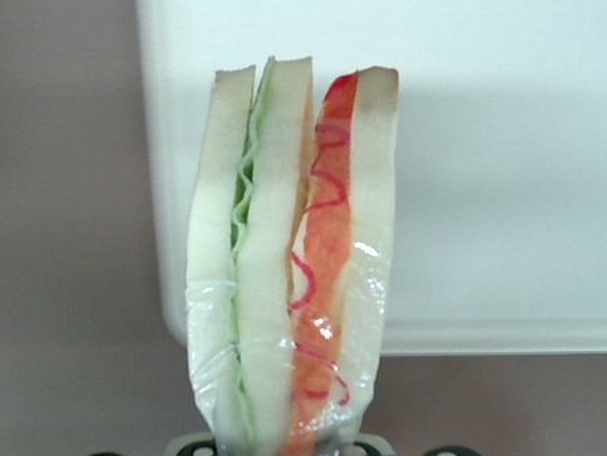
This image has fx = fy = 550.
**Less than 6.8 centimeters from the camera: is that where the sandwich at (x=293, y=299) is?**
no

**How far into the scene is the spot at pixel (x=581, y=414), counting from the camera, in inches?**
The camera is 14.8 inches from the spot at pixel (x=581, y=414).

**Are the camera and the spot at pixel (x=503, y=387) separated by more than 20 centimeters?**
yes

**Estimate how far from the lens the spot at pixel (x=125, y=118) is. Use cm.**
That's 28.5 centimeters.

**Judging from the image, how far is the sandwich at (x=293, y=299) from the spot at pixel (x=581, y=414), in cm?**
It comes to 35.4 centimeters.

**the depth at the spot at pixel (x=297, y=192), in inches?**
Roughly 4.5 inches.

